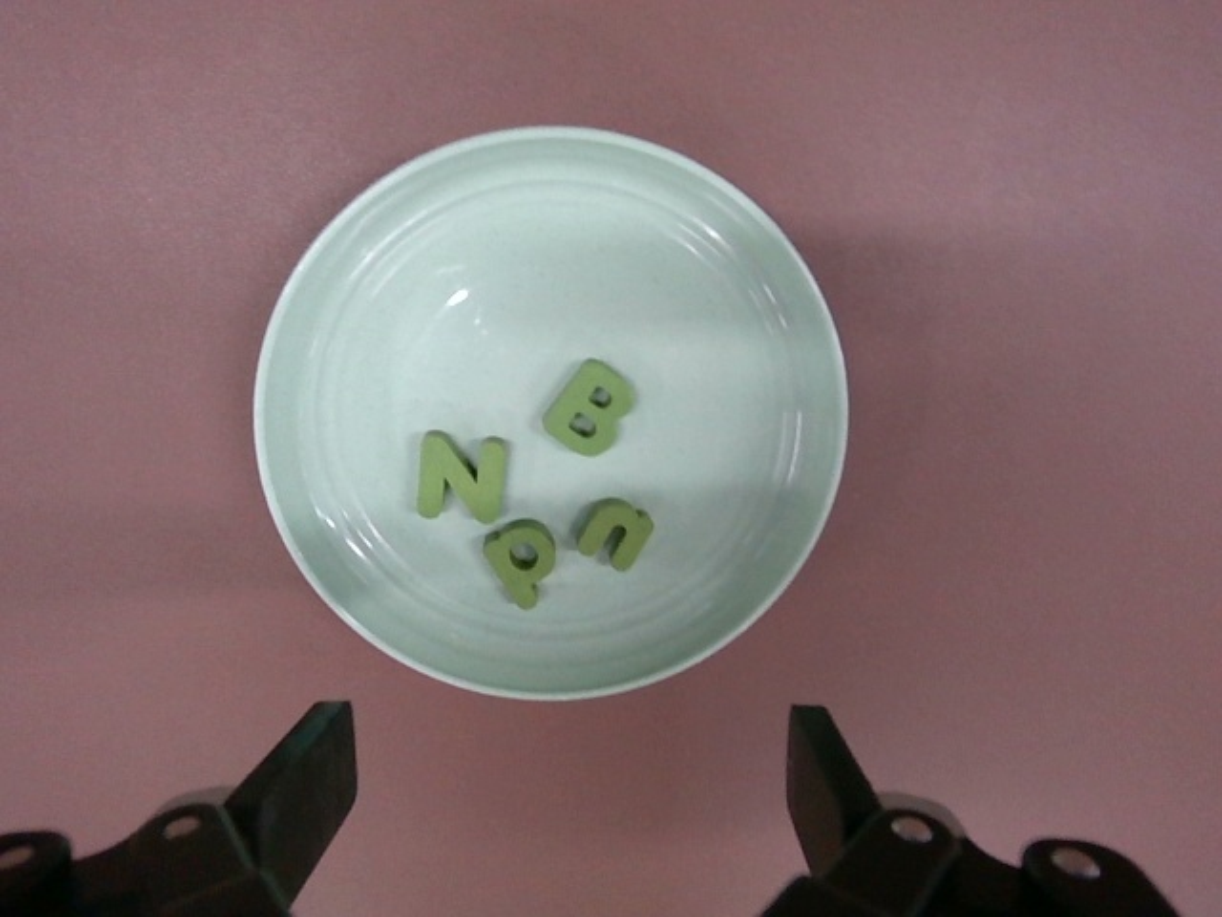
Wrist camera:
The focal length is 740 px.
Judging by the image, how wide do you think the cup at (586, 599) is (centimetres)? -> Cup not found.
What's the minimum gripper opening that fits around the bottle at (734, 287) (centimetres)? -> Not visible.
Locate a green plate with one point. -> (363, 289)
